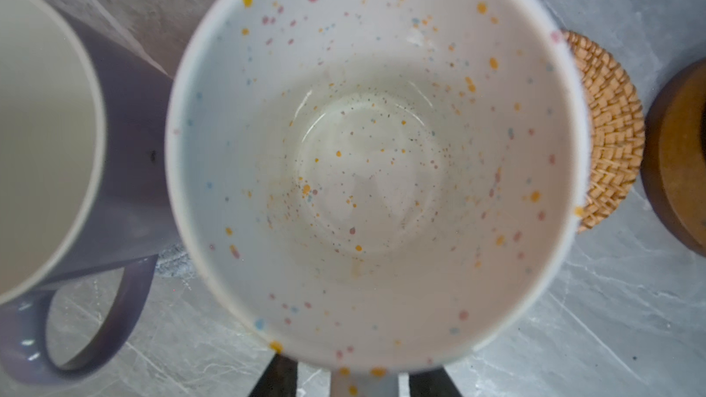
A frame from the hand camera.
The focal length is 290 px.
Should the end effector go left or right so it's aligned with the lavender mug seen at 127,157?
Left
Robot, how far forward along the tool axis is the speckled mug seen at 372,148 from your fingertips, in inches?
3.2 in
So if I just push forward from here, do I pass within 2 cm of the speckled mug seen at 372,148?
No
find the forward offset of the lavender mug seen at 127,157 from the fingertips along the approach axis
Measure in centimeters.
1.8 cm
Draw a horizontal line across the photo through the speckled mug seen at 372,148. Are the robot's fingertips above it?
No
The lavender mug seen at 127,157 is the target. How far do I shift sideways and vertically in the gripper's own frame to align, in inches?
Left: 2.6 in; up: 2.2 in
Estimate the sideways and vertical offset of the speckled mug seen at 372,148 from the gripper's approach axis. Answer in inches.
Right: 0.3 in; up: 1.4 in
